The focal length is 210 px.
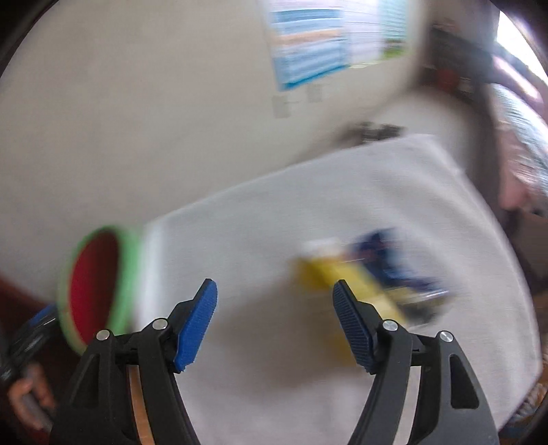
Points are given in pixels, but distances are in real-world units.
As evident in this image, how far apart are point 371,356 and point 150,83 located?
1.764 feet

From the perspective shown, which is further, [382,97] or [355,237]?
[382,97]

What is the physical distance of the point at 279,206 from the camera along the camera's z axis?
0.273 metres

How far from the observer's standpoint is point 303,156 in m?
0.868

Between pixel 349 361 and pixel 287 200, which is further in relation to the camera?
pixel 287 200

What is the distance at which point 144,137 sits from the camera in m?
0.390

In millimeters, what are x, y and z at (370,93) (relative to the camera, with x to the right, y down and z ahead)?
(531, -762, 906)

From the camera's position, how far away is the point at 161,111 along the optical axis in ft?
1.249

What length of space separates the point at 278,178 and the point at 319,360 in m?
0.240

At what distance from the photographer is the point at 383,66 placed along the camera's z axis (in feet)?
2.704

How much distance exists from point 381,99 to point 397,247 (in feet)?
4.208

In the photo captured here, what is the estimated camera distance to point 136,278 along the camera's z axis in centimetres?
23.5

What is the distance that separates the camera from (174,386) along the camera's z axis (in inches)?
1.86

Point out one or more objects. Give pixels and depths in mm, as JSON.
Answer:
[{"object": "yellow box", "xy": [332, 274], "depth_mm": 159}, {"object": "bin", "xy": [99, 284], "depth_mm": 337}]

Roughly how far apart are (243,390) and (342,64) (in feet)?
3.354

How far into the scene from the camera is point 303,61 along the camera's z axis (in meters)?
0.531

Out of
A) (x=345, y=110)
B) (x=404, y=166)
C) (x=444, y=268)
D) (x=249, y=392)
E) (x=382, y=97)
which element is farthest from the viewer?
(x=382, y=97)

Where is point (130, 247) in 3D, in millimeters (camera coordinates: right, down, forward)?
(-210, 24, 257)
